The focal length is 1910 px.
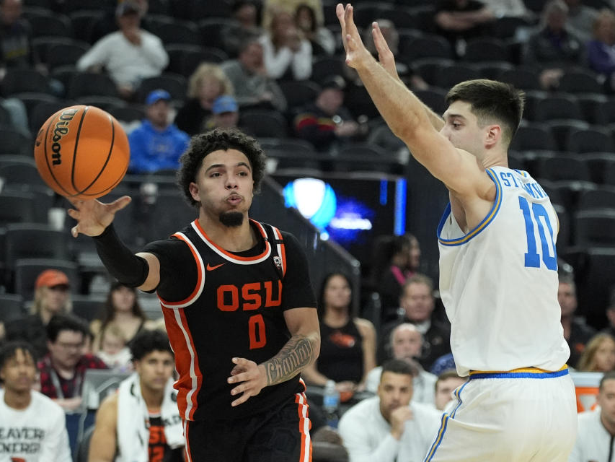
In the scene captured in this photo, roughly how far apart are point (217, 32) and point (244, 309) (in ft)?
64.4

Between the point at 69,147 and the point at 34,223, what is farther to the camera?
the point at 34,223

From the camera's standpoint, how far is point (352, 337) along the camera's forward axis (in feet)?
54.5

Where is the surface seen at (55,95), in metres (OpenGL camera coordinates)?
(-3.14, 1.69, -23.86)

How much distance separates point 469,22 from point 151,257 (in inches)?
854

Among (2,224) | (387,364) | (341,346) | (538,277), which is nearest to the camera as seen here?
(538,277)

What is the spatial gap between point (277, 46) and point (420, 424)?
1287 centimetres

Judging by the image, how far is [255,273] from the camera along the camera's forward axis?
8.13m

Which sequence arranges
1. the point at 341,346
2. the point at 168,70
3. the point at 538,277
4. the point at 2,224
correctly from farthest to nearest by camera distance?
the point at 168,70 > the point at 2,224 > the point at 341,346 > the point at 538,277

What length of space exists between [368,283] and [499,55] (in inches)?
348

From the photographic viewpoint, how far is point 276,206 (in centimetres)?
1816

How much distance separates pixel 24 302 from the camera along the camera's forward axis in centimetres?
1824

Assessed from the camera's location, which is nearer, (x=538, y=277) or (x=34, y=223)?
(x=538, y=277)

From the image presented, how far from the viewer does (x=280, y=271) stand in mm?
8273

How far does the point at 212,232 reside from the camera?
8.25 metres

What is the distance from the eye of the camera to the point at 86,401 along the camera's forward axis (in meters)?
13.8

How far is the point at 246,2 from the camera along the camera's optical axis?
27.1m

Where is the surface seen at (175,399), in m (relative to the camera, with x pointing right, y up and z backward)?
(-0.92, -1.17, -13.30)

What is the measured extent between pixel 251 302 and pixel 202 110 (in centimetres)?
1440

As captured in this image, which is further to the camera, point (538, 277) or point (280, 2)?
point (280, 2)

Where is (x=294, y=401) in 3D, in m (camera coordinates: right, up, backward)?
(-0.06, -0.74, -8.28)

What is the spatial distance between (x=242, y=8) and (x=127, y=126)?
5.06 meters

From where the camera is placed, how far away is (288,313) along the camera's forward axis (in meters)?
8.22
